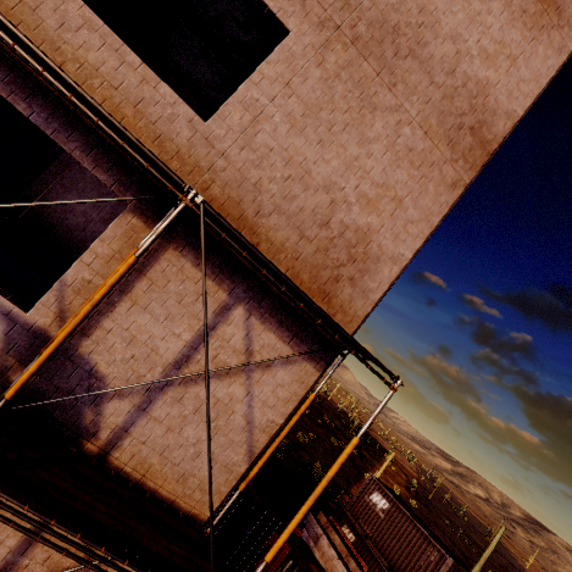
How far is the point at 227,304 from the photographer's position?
6.69 metres

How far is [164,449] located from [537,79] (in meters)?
10.4

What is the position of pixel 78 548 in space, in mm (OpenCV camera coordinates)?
(-2441, 3042, 4714)

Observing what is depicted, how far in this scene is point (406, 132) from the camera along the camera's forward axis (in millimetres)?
7397

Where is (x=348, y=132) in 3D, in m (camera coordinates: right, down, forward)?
(1.12, -2.82, 6.98)

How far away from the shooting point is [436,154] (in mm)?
7699

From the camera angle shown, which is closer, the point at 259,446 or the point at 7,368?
the point at 7,368

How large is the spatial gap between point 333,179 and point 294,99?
1561 millimetres

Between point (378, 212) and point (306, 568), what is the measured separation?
751 inches

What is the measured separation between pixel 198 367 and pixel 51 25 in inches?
223

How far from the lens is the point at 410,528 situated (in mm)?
21097

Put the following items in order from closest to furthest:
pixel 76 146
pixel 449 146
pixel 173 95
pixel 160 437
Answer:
pixel 76 146, pixel 173 95, pixel 160 437, pixel 449 146

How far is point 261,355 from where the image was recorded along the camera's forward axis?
7055 mm

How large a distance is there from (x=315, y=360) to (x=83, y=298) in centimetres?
414

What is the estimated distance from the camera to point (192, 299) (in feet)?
21.2

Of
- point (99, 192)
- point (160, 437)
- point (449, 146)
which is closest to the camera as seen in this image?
point (160, 437)

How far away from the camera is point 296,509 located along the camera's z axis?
24668mm

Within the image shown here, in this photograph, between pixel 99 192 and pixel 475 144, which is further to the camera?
pixel 99 192

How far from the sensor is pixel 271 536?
15.7 meters

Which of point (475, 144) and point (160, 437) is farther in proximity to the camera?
point (475, 144)

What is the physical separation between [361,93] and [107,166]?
462 cm

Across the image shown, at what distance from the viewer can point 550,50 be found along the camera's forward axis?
27.3 ft

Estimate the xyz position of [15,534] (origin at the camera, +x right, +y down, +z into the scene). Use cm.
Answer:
(-416, 377, 608)
